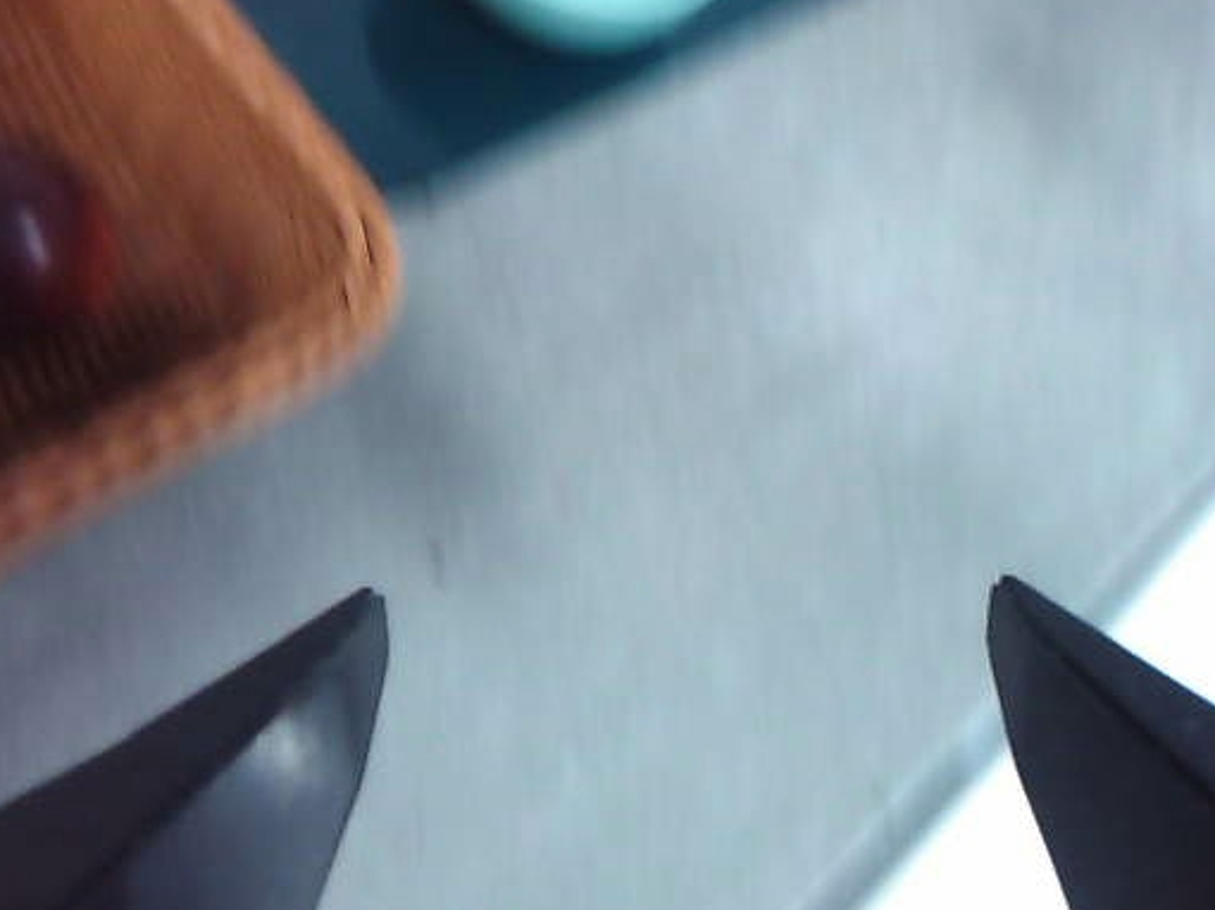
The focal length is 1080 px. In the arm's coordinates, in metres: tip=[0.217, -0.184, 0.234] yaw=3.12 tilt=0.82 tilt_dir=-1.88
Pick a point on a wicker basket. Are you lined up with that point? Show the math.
Wicker basket: pixel (106, 53)
Spot straight below the gripper: (484, 754)
Offset right in the picture ≈ -0.126 m
Offset up in the picture ≈ 0.185 m
Picture right, in the arm's axes = (cos(yaw), sin(yaw)) = (cos(3.12), sin(3.12)) = (-1.000, 0.022)
Picture up, in the arm's axes = (-sin(yaw), cos(yaw)) = (-0.022, -1.000)
Move = offset right × picture right + offset up × picture up = -0.126 × (-1.000, 0.022) + 0.185 × (-0.022, -1.000) = (0.122, -0.188) m
Target = tip + move = (0.217, -0.184) + (0.122, -0.188) = (0.339, -0.372) m
Distance to move = √(0.122² + (-0.188)²) = 0.224 m
Lined up (within 0.02 m)? 0.224 ≥ 0.02, so no
